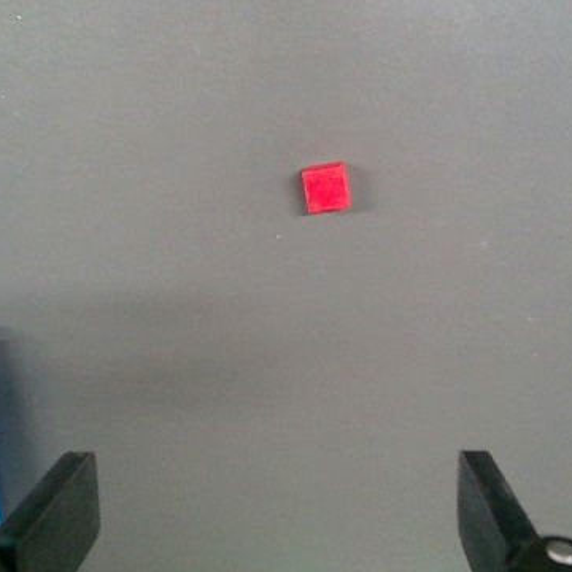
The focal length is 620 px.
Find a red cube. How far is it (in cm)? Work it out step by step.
Pixel: (324, 181)
Endpoints: (322, 165), (329, 209)
Size in pixels = √((329 − 322)² + (209 − 165)²) = 45 px
True size ≈ 3.8 cm
Depth = focal length × true size / size in pixels = 620 × 3.8 / 45 = 52.4 cm
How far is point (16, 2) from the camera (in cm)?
52.4
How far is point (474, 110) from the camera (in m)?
0.540
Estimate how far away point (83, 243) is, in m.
0.574
